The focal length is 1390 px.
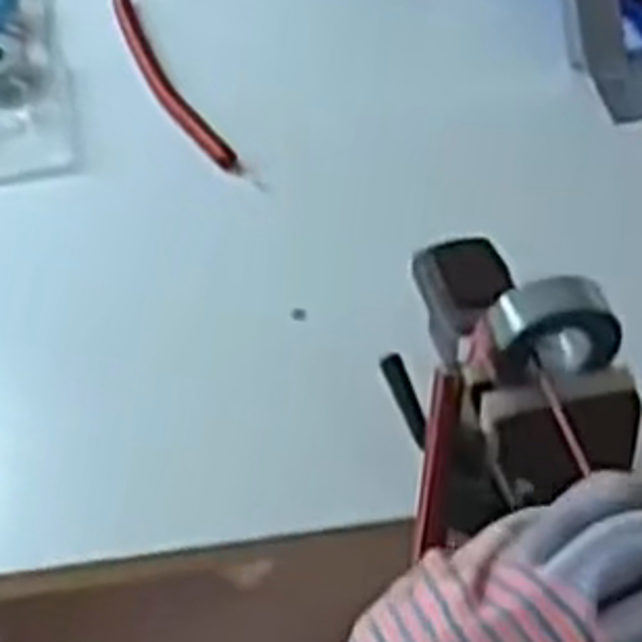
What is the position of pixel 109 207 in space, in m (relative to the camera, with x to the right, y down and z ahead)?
(-0.114, -0.061, 0.753)

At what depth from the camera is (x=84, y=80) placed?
784 millimetres

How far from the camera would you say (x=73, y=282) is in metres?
0.755

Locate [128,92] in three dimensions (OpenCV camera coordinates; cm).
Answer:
(-10.7, -12.6, 77.8)

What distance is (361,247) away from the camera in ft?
2.477

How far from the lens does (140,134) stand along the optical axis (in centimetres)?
76.0

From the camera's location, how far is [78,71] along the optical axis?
31.14 inches

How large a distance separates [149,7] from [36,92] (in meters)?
0.107

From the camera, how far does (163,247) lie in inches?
29.78

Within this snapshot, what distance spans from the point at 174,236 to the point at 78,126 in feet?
0.262

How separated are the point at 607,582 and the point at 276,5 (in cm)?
54.3

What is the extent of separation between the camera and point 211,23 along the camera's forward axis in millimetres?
826

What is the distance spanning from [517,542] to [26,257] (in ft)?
1.396

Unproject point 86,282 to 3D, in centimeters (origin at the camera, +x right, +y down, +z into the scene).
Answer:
(-12.8, -2.1, 75.5)

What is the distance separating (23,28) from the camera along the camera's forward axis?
2.680 ft

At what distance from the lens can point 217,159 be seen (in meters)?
0.732
